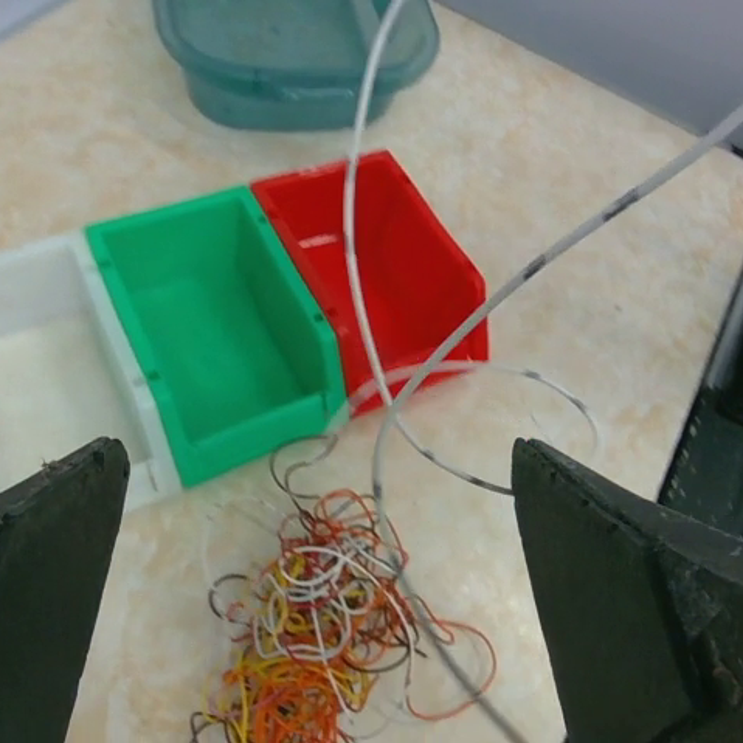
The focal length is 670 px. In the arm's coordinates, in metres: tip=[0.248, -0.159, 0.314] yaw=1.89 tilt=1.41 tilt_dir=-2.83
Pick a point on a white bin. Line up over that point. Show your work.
White bin: at (28, 383)
Spot straight below the gripper: (283, 645)
Offset right in the picture ≈ -0.184 m
Offset up in the picture ≈ 0.173 m
Picture right, in the arm's axes = (cos(yaw), sin(yaw)) = (cos(1.89), sin(1.89)) = (-0.314, 0.949)
Picture up, in the arm's axes = (-sin(yaw), cos(yaw)) = (-0.949, -0.314)
Move = offset right × picture right + offset up × picture up = -0.184 × (-0.314, 0.949) + 0.173 × (-0.949, -0.314) = (-0.106, -0.229) m
Target = tip + move = (0.248, -0.159) + (-0.106, -0.229) = (0.142, -0.388) m
Length of the move = √((-0.106)² + (-0.229)²) = 0.252 m
Lined up already (within 0.02 m)? 0.252 ≥ 0.02, so no
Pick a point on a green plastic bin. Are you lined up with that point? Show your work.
Green plastic bin: at (225, 324)
Spot straight below the gripper: (283, 645)
Offset right in the picture ≈ -0.051 m
Offset up in the picture ≈ 0.234 m
Picture right, in the arm's axes = (cos(yaw), sin(yaw)) = (cos(1.89), sin(1.89)) = (-0.314, 0.949)
Picture up, in the arm's axes = (-sin(yaw), cos(yaw)) = (-0.949, -0.314)
Move = offset right × picture right + offset up × picture up = -0.051 × (-0.314, 0.949) + 0.234 × (-0.949, -0.314) = (-0.206, -0.122) m
Target = tip + move = (0.248, -0.159) + (-0.206, -0.122) = (0.042, -0.281) m
Length of the move = √((-0.206)² + (-0.122)²) = 0.239 m
Lined up (within 0.02 m)? 0.239 ≥ 0.02, so no
